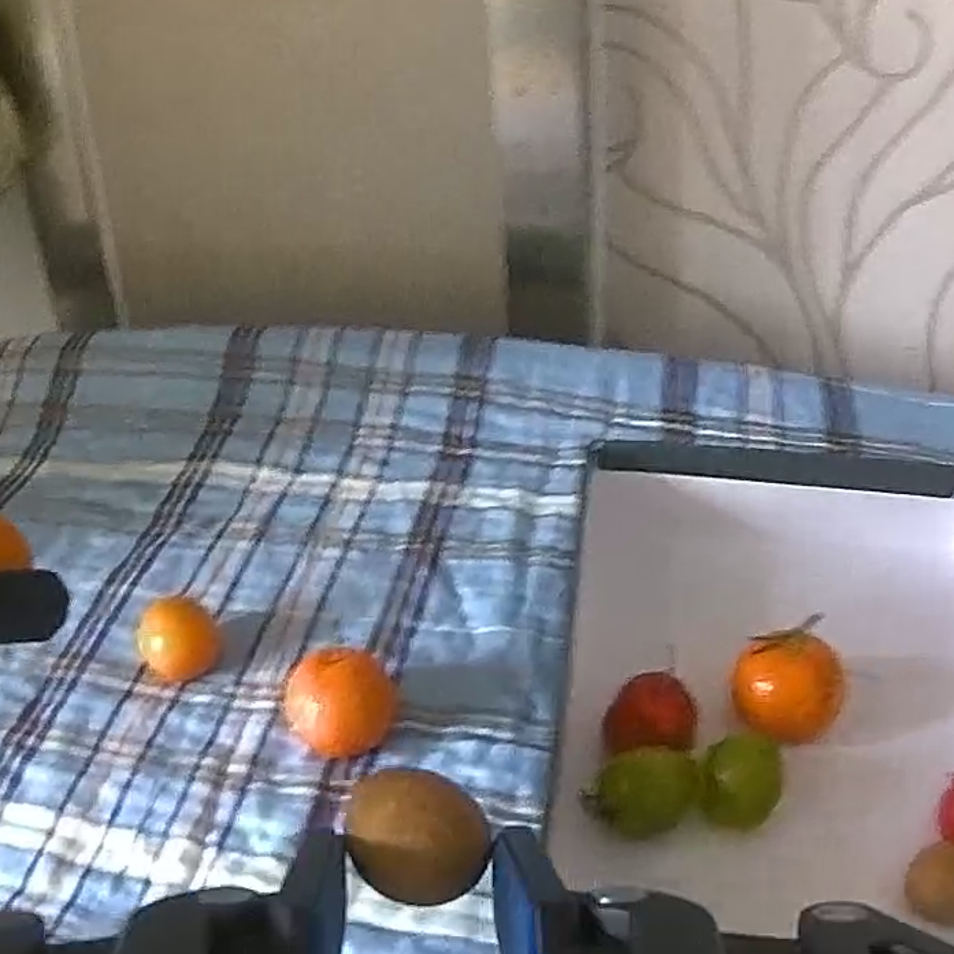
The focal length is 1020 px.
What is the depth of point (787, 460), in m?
0.406
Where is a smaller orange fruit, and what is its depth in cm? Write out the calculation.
Position in the image: (178, 635)
Edges: (147, 608), (209, 670)
Size in the image = sqrt((209 - 147)^2 + (670 - 608)^2) = 88 px
Physical size: about 3.3 cm
Distance from the camera = focal length * physical size / size in the image = 1020 * 3.3 / 88 = 38.2 cm
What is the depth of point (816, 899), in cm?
27.6
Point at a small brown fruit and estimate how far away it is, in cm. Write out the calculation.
Position in the image: (414, 834)
Edges: (402, 903), (431, 773)
Size in the image = sqrt((431 - 402)^2 + (903 - 773)^2) = 133 px
Physical size: about 1.9 cm
Distance from the camera = focal length * physical size / size in the image = 1020 * 1.9 / 133 = 14.6 cm
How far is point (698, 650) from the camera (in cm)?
36.5
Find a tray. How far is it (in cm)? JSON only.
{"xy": [704, 549], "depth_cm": 40.5}
